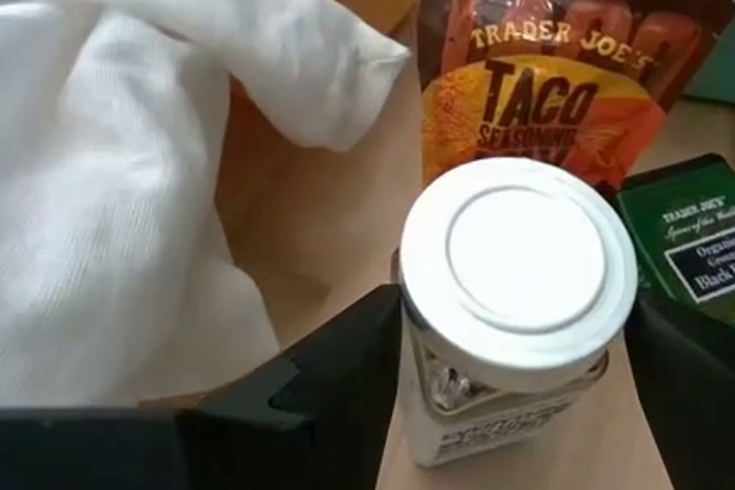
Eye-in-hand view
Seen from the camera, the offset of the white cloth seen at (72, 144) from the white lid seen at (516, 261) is 3 in left, 1 in up and 0 in back.
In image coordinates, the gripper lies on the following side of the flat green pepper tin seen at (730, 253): left.
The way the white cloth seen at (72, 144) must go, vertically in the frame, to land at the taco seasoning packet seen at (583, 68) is up.
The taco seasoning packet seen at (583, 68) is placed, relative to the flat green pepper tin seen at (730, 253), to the left in this shot.
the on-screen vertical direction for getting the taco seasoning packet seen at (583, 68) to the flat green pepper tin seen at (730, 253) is down
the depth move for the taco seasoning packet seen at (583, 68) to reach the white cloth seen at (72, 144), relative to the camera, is closer
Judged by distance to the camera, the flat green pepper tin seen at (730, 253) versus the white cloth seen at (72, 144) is farther.
